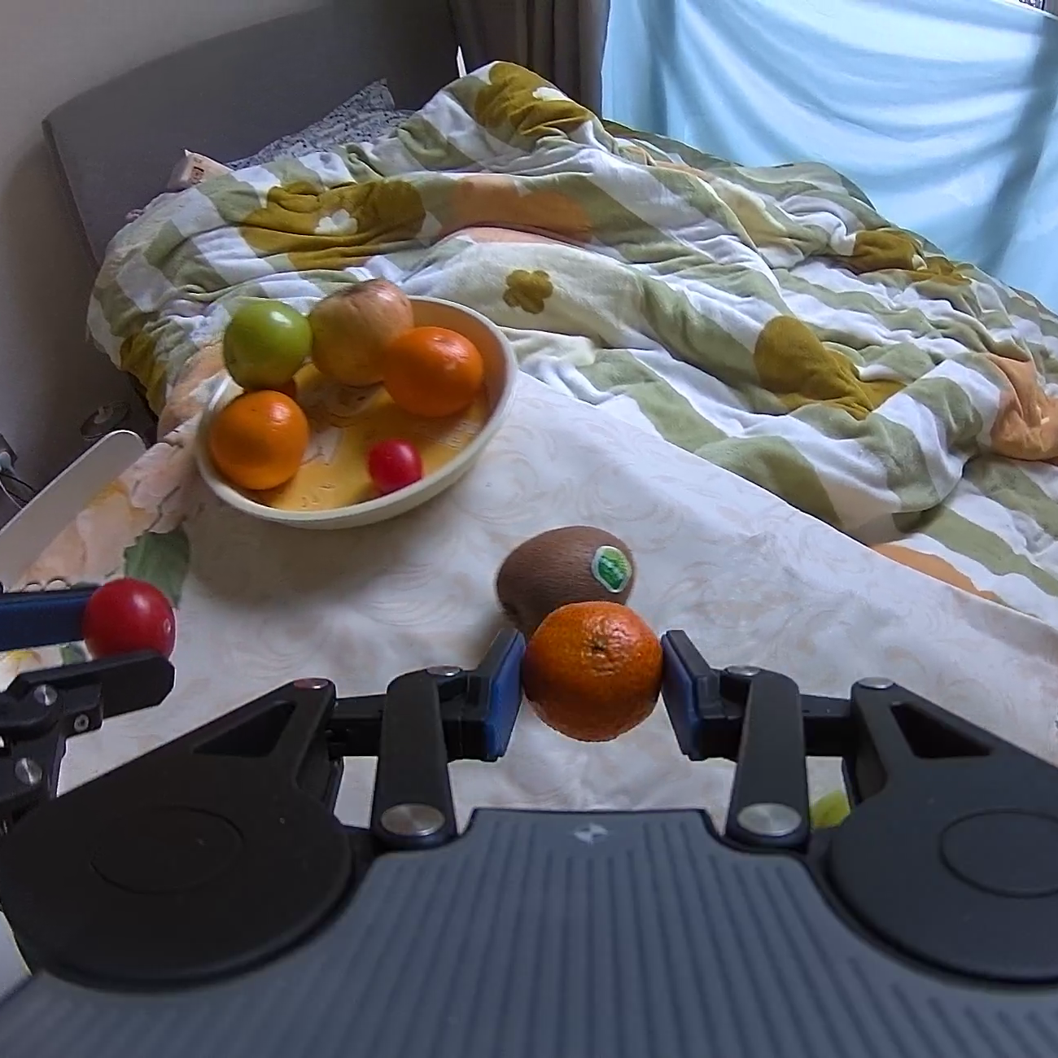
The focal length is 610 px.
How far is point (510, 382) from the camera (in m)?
0.325
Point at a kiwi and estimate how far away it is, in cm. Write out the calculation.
Position in the image: (559, 573)
Opposite edges: (497, 597), (631, 552)
Apparent size = sqrt((631 - 497)^2 + (597 - 552)^2) = 141 px
True size: about 6.1 cm
Distance = focal length * true size / apparent size = 610 * 6.1 / 141 = 26.4 cm
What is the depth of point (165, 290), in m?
0.767
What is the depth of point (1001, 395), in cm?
60.2
